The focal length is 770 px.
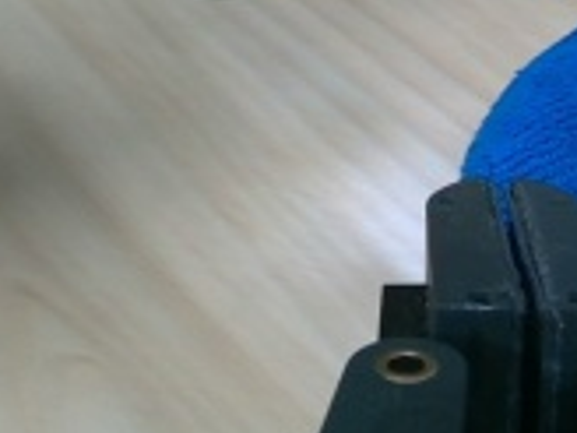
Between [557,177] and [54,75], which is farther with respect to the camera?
[54,75]

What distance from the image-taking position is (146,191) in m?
0.237

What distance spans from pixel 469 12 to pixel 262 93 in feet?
0.229

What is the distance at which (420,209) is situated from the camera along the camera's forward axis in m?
0.201

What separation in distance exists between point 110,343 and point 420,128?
0.101 m

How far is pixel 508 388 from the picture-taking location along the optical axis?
0.251 feet

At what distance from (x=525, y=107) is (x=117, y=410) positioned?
0.125m

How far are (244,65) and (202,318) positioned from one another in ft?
0.290

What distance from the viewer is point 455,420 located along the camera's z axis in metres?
0.062

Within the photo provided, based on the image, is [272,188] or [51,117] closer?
[272,188]

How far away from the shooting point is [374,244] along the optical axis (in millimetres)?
200

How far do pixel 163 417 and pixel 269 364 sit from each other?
2.8cm

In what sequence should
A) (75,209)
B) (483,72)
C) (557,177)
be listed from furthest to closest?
(75,209) > (483,72) > (557,177)

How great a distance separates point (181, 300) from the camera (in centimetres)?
21.2

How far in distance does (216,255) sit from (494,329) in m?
0.145

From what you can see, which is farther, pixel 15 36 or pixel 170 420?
pixel 15 36

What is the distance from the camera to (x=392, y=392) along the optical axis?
6.7cm

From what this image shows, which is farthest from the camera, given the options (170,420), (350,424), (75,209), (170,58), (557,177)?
(170,58)

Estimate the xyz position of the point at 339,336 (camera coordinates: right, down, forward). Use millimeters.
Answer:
(13, 29, 190)

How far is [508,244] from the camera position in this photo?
0.089 m

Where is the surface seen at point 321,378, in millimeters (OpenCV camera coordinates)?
(9, 39, 186)

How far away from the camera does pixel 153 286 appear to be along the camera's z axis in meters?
0.217

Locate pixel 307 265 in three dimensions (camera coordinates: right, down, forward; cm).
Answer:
(0.6, 1.3, 20.4)
